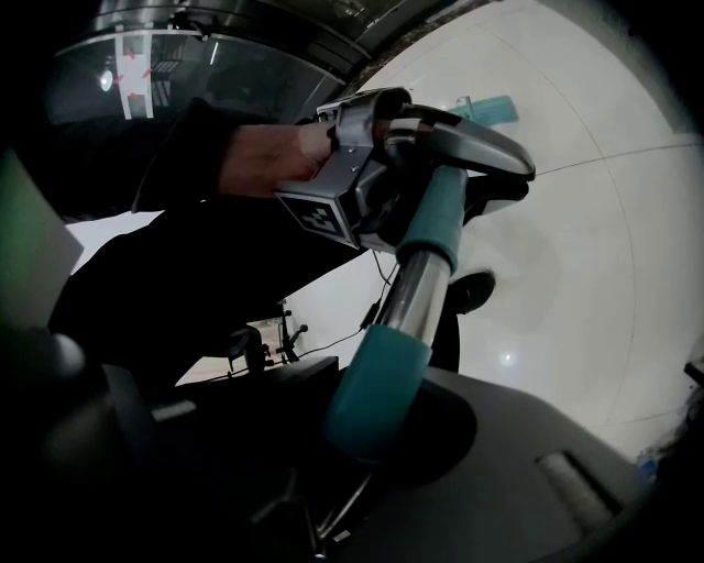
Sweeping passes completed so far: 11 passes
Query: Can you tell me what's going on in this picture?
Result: A person in dark clothes has a hand at a grey metal gripping device, next to a teal and silver pole, above a pale, shiny floor.
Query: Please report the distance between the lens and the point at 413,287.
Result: 7.9cm
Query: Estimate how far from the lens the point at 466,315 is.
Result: 45.0cm
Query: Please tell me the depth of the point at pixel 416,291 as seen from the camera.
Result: 7.7cm
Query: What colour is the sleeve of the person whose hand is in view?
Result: Black
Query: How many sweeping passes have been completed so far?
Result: 11 passes
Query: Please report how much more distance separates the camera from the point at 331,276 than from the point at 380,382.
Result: 91.0cm
